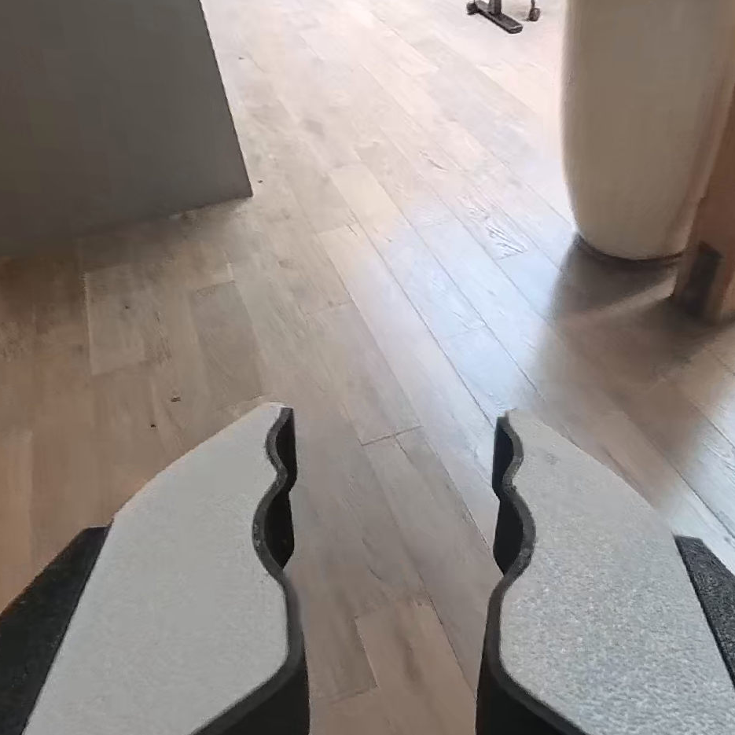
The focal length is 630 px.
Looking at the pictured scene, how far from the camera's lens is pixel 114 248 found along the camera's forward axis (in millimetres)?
2522

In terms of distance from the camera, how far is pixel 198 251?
2438 millimetres

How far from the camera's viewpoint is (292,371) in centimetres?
187.9

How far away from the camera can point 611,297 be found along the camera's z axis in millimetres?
1949

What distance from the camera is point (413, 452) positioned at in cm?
158.6

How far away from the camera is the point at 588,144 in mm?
1865

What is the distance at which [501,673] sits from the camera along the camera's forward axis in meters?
0.067

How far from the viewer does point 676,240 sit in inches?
77.39

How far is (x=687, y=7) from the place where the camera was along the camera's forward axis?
1.519 metres

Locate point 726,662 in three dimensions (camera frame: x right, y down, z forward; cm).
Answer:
(4.2, 3.4, 6.7)
